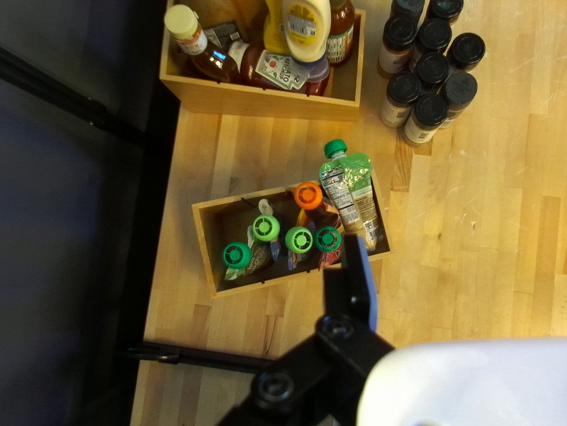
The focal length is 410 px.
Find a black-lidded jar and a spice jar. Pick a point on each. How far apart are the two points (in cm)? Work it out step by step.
Black-lidded jar: pixel (403, 86), depth: about 54.7 cm
Spice jar: pixel (430, 110), depth: about 54.2 cm
Offset across the image: about 4.7 cm
Depth offset = 54.7 - 54.2 = 0.5 cm
Total distance = sqrt(offset across the image^2 + depth offset^2) = sqrt(4.7^2 + 0.5^2) = 4.7 cm
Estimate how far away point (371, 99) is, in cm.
65.8
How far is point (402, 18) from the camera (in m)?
0.555
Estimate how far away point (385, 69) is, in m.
0.639
